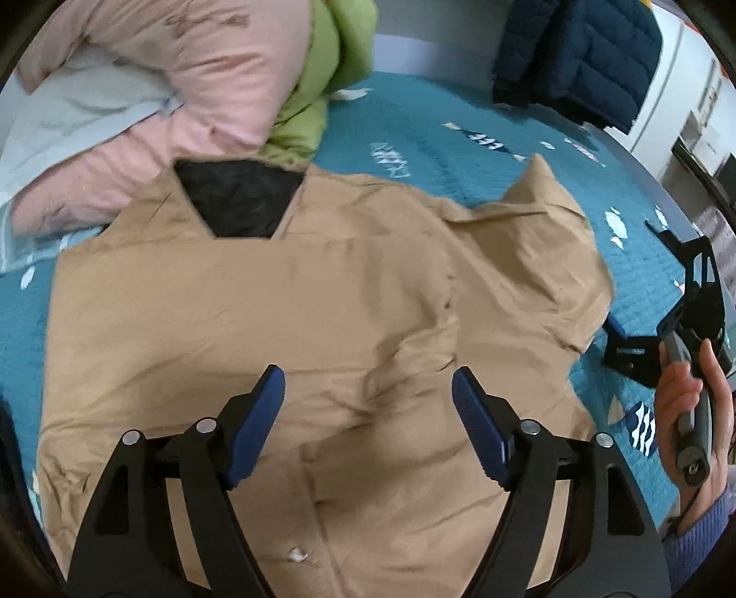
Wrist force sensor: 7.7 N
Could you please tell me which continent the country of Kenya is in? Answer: Africa
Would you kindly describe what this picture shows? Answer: A gripper is held over a partly folded tan garment on a teal bed, with pink and green bedding behind it and a hand holding another gripper device at the right.
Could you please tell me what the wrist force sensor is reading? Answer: 7.7 N
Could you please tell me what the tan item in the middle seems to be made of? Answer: It seems to be made of woven fabric.
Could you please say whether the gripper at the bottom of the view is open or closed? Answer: It is open.
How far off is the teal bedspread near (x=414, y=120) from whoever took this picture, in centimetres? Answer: 39.6 cm
